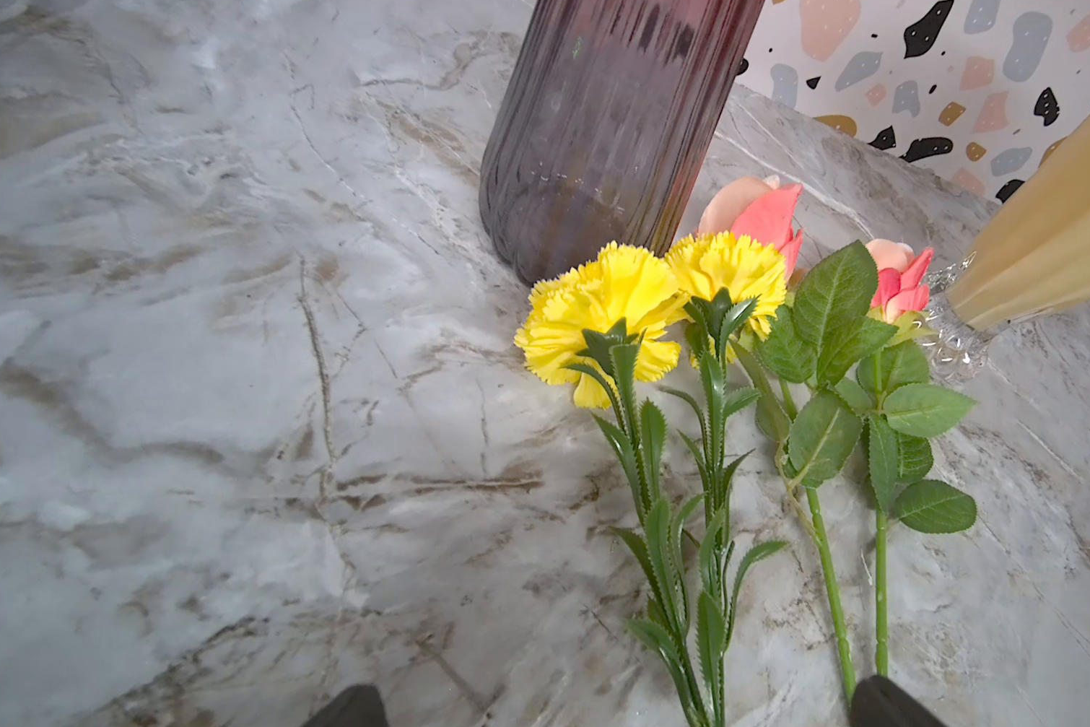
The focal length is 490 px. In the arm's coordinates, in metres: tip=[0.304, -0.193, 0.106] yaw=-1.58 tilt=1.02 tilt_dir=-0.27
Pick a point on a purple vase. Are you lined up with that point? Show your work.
Purple vase: at (605, 114)
Going straight down, the gripper lands at: (514, 708)
Offset right in the image: about -0.001 m
Offset up in the image: about 0.191 m
Image right, in the arm's axes = (cos(yaw), sin(yaw)) = (cos(-1.58), sin(-1.58)) = (-0.009, -1.000)
Image up, in the arm's axes = (-sin(yaw), cos(yaw)) = (1.000, -0.009)
Move = offset right * image right + offset up * image up = -0.001 * (-0.009, -1.000) + 0.191 * (1.000, -0.009) = (0.191, -0.001) m
Target = tip + move = (0.304, -0.193) + (0.191, -0.001) = (0.495, -0.194) m
Distance to move = sqrt(0.191^2 + (-0.001)^2) = 0.191 m
Lined up (within 0.02 m)? 0.191 >= 0.02, so no
